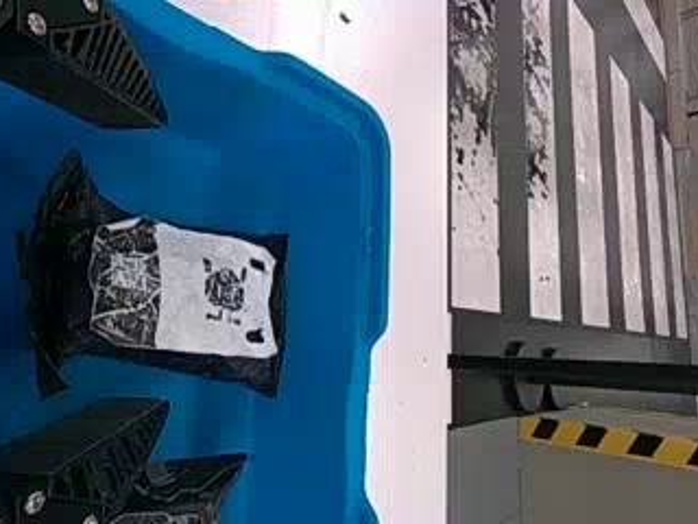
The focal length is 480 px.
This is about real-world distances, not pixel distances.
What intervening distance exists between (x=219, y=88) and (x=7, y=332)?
13.5 centimetres

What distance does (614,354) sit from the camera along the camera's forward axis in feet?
10.92

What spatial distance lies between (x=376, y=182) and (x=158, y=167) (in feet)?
0.37

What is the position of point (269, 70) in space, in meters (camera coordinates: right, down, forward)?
(-0.036, -0.086, 0.211)

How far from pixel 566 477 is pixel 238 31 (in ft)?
7.32

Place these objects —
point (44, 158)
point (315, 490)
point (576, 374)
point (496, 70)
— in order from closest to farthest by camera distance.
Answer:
point (44, 158)
point (315, 490)
point (576, 374)
point (496, 70)

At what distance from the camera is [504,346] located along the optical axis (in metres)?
2.14

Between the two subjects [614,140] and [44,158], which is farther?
[614,140]

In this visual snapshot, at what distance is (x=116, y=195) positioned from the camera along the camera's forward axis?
221mm

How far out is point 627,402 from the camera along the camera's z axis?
133.42 inches

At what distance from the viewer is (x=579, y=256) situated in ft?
9.69

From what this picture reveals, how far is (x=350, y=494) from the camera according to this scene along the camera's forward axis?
22.5 cm

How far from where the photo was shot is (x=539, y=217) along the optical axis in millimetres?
2562

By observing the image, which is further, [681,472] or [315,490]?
[681,472]

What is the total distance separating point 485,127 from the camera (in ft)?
7.16

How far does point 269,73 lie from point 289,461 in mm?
190

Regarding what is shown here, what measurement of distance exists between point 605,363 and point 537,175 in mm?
1559

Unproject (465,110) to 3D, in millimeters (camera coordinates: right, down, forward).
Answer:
(504, -658, 2058)

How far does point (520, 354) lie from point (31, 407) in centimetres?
228.4

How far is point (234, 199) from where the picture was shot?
0.26 m

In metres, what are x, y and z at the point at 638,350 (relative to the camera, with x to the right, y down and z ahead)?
(2.293, 0.703, 3.784)

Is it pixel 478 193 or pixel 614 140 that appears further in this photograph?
pixel 614 140

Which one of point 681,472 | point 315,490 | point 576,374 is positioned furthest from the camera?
point 681,472
